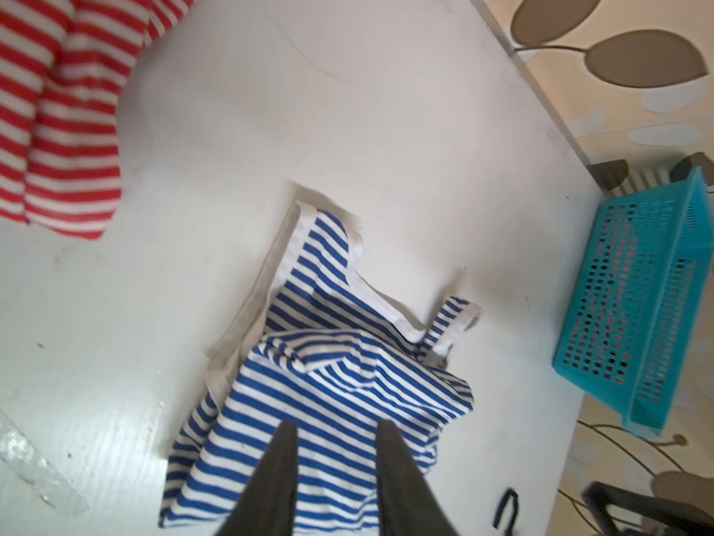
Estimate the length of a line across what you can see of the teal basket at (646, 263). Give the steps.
Actual span ≈ 30.4 cm
Edges: (606, 404), (667, 184)
Span in pixels = √((667 − 606)² + (404 − 184)²) = 228 px
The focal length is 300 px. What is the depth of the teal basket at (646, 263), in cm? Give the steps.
Distance = focal length × actual span / span in pixels = 300 × 30.4 / 228 = 40.0 cm
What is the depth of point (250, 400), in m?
0.20
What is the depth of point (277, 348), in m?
0.20
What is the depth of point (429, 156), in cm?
28.5
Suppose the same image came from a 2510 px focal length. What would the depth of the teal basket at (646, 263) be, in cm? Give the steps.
Distance = focal length × actual span / span in pixels = 2510 × 30.4 / 228 = 334.7 cm
